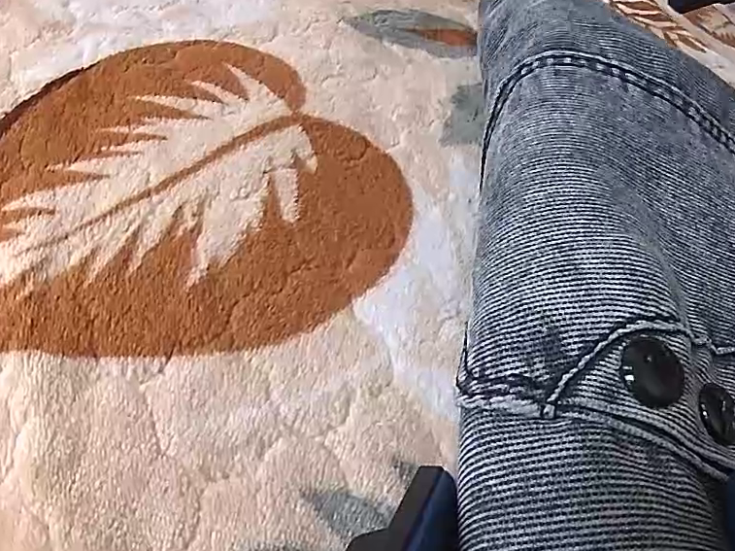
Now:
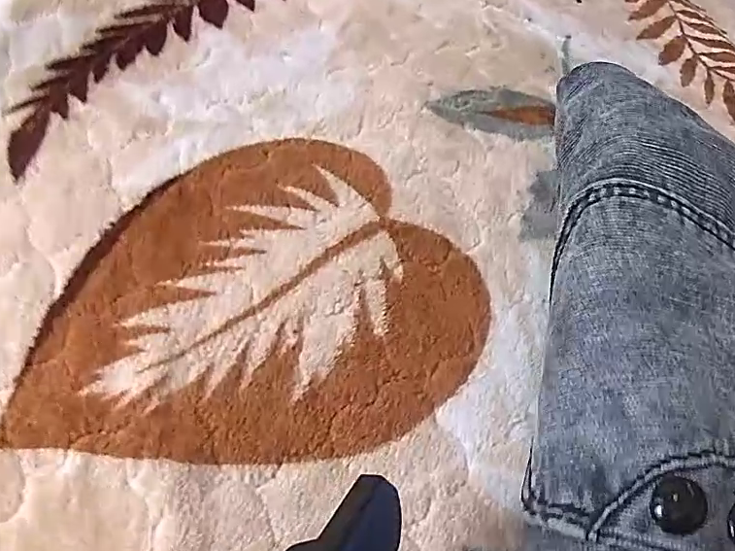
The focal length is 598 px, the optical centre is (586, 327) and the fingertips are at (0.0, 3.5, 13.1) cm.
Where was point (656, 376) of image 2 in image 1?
[611, 231]
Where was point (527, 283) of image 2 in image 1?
[452, 183]
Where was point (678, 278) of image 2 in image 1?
[622, 144]
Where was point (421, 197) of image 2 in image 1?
[337, 98]
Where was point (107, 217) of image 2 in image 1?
[1, 107]
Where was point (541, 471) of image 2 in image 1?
[480, 345]
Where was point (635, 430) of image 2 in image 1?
[592, 287]
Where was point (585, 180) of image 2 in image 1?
[516, 60]
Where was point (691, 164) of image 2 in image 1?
[632, 38]
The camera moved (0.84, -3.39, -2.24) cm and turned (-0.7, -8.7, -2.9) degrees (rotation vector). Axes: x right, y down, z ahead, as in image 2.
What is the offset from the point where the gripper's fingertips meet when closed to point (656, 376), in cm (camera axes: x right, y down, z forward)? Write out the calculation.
Match in image 1: (611, 231)
Lens distortion: small
With the camera's turn undone = (611, 231) rotated by (0.7, 8.7, 2.9) degrees = (709, 225)
Disparity in y = 225 − 376 = -151 px
Pixels from centre = 225 − 327 = -102 px
Depth = (focal length × move down − pixels from centre × move ahead) ÷ disparity = (598 × (-3.39) − (-102) × (-2.24)) ÷ (-151) = (-2027.22 − 228.48) ÷ (-151) = -2255.7 ÷ (-151) = 14.9 cm
Right of the camera = (x − centre x) × depth ÷ focal length = (656 − 586) × 14.9 ÷ 598 = 1.7 cm
Down from the camera = (y − centre y) × depth ÷ focal length = (376 − 327) × 14.9 ÷ 598 = 1.2 cm
Offset = (right, down, depth) − fingertips = (1.7, 1.2, 14.9) − (0.0, 3.5, 13.1) = (1.7, -2.3, 1.8) cm
Would closing now pinch that exact spot? no
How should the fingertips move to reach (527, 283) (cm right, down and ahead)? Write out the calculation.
Match in image 1: (452, 183)
Lens distortion: small
With the camera's turn undone = (452, 183) rotated by (0.7, 8.7, 2.9) degrees = (552, 174)
Disparity in y = 174 − 283 = -109 px
Pixels from centre = 174 − 327 = -153 px
Depth = (focal length × move down − pixels from centre × move ahead) ÷ disparity = (598 × (-3.39) − (-153) × (-2.24)) ÷ (-109) = (-2027.22 − 342.72) ÷ (-109) = -2369.94 ÷ (-109) = 21.7 cm
Right of the camera = (x − centre x) × depth ÷ focal length = (527 − 586) × 21.7 ÷ 598 = -2.1 cm
Down from the camera = (y − centre y) × depth ÷ focal length = (283 − 327) × 21.7 ÷ 598 = -1.6 cm
Offset = (right, down, depth) − fingertips = (-2.1, -1.6, 21.7) − (0.0, 3.5, 13.1) = (-2.1, -5.1, 8.6) cm
Would closing now pinch that exact spot? no
